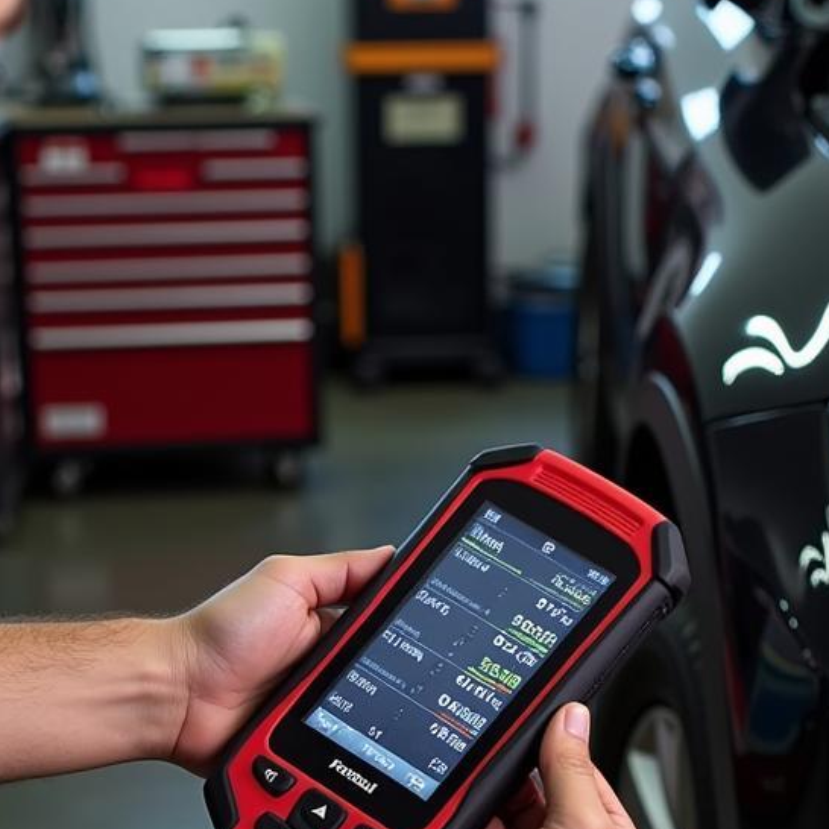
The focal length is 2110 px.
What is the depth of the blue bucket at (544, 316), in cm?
653.5
